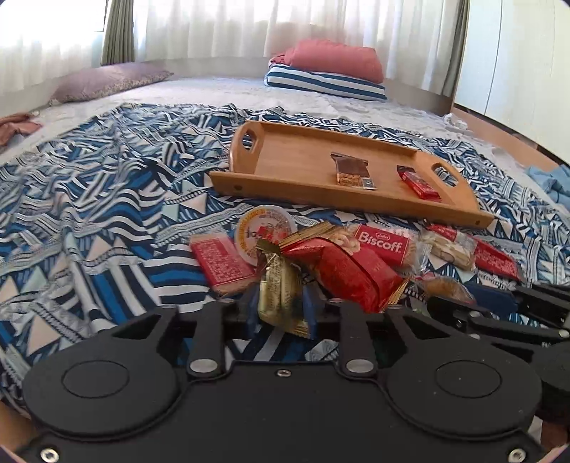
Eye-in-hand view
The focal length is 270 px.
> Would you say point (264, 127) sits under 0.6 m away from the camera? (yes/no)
Yes
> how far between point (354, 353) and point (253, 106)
0.793 m
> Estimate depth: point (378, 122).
0.804 m
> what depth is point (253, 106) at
0.746 m
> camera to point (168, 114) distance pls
0.560 m
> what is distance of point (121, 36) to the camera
1.112 m
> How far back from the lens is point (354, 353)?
0.065 m
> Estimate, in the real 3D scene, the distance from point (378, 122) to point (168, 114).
0.645 m
